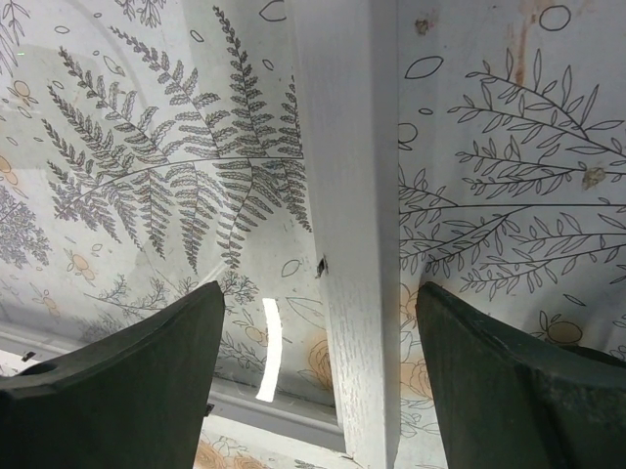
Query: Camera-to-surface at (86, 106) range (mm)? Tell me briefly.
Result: About 168 millimetres from the camera.
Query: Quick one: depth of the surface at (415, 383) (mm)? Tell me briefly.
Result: 177 millimetres.
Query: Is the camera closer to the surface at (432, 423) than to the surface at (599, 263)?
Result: no
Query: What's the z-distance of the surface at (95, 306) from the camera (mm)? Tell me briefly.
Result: Looks like 245 millimetres.
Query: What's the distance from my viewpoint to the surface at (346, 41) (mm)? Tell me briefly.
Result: About 109 millimetres from the camera.
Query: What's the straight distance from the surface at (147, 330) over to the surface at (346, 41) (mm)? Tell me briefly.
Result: approx 87 millimetres
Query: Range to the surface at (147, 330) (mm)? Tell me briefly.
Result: 99 millimetres from the camera.
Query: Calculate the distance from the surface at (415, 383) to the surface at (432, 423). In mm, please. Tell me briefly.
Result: I get 25 millimetres.
